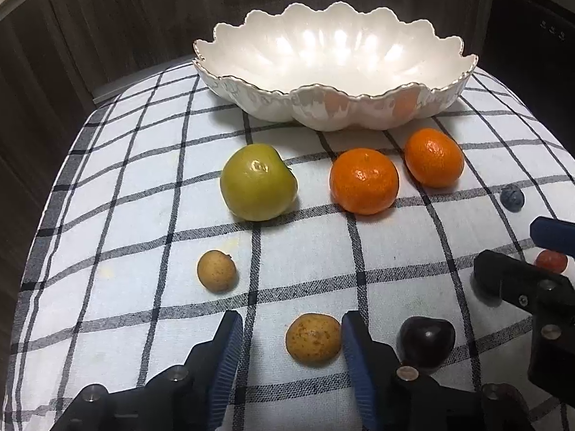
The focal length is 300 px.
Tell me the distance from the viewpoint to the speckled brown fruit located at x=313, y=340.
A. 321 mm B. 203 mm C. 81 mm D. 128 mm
D

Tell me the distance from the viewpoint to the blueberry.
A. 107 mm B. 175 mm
B

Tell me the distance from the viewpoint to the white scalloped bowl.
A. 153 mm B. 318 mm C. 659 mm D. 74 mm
B

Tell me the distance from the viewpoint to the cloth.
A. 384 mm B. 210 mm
B

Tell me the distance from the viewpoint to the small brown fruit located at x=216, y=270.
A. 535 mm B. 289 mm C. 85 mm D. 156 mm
D

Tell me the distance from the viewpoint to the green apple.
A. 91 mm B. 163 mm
B

